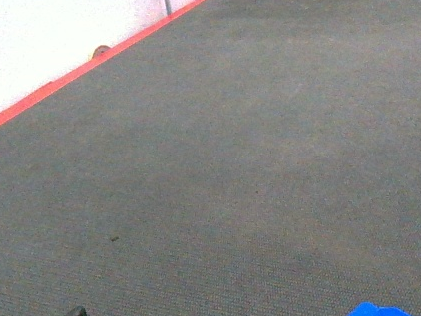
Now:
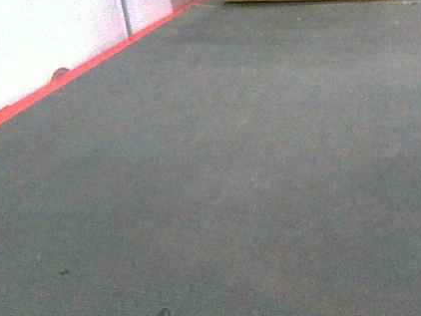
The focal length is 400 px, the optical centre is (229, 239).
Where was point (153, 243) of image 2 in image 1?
[207, 210]
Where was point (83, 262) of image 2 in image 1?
[134, 229]
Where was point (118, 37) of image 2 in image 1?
[157, 15]
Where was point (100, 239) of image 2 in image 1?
[150, 206]
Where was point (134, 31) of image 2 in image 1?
[173, 9]
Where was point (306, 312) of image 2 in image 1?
[387, 282]
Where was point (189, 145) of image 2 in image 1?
[239, 113]
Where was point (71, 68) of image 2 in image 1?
[111, 45]
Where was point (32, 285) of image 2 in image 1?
[81, 251]
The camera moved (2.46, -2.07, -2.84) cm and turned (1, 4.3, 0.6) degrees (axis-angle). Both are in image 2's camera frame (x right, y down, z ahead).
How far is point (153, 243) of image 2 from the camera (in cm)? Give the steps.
In image 1: (207, 210)
Lens distortion: small
With the camera's turn undone = (207, 210) rotated by (-1, -4.3, -0.6) degrees = (176, 217)
Disparity in y = 217 - 243 = -26 px
Pixels from centre = 217 - 239 = -22 px
Depth = (focal length * move down - pixels from centre * move ahead) / disparity = (400 * (-2.07) - (-22) * (-2.84)) / (-26) = (-828 - 62.48) / (-26) = -890.48 / (-26) = 34.2 cm
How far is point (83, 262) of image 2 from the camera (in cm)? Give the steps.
In image 1: (134, 229)
Lens distortion: small
With the camera's turn undone = (134, 229) rotated by (-1, -4.3, -0.6) degrees = (102, 237)
Disparity in y = 237 - 262 = -25 px
Pixels from centre = 237 - 239 = -2 px
Depth = (focal length * move down - pixels from centre * move ahead) / disparity = (400 * (-2.07) - (-2) * (-2.84)) / (-25) = (-828 - 5.68) / (-25) = -833.68 / (-25) = 33.3 cm
